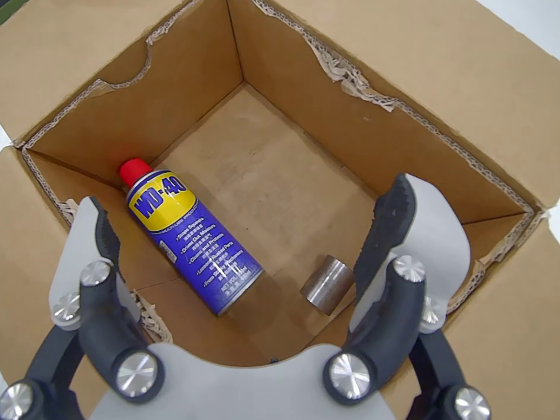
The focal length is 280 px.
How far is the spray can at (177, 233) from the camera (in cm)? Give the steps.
Real size ≈ 5.9 cm
Edge pixels: (161, 249), (206, 208)
Size in the image = √((206 − 161)² + (249 − 208)²) = 61 px
Distance = focal length × real size ÷ size in the image = 280 × 5.9 ÷ 61 = 27.1 cm
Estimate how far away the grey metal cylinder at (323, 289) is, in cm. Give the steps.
Real size ≈ 5.0 cm
Edge pixels: (313, 305), (343, 263)
Size in the image = √((343 − 313)² + (305 − 263)²) = 52 px
Distance = focal length × real size ÷ size in the image = 280 × 5.0 ÷ 52 = 26.9 cm
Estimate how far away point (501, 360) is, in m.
0.15
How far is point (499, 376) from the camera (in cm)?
15.2
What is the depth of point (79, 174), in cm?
27.3
